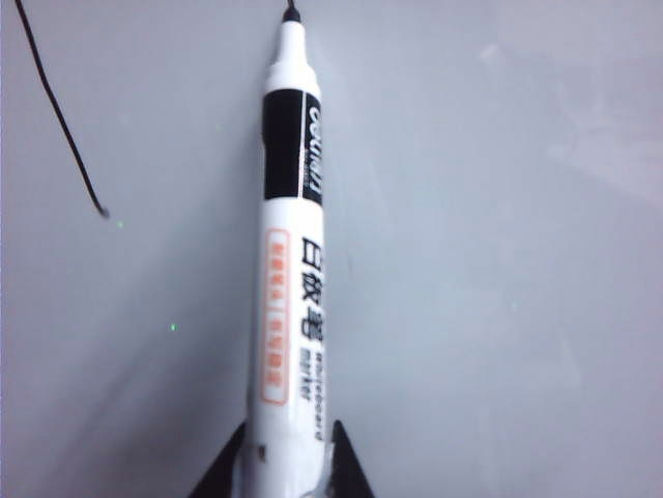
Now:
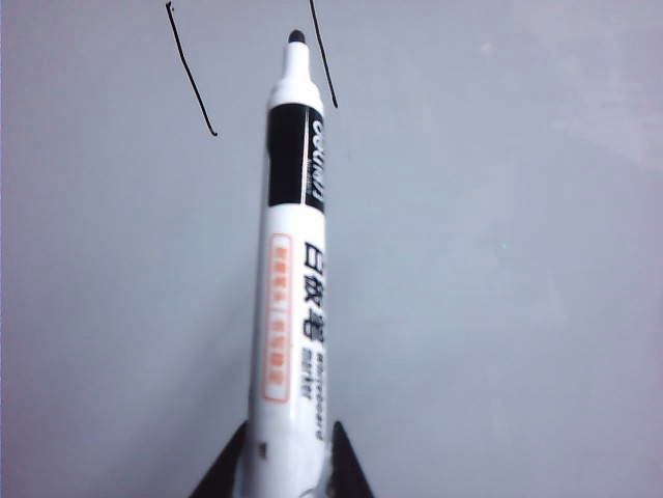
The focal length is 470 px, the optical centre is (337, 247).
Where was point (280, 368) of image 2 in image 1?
moved
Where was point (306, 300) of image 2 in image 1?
moved
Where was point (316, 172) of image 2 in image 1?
moved
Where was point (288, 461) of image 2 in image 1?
moved
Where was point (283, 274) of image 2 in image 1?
moved
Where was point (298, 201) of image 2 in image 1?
moved
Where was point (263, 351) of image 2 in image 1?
moved
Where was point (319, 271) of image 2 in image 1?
moved
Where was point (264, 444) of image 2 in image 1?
on the gripper
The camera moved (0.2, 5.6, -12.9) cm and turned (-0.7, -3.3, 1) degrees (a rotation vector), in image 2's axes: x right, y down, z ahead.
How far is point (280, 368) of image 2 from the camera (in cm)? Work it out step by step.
Match in image 1: it moved, so can't triangulate
Depth by eye ≈ 8.2 cm
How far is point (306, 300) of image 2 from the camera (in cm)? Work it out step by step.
Match in image 1: it moved, so can't triangulate
Depth by eye ≈ 8.8 cm
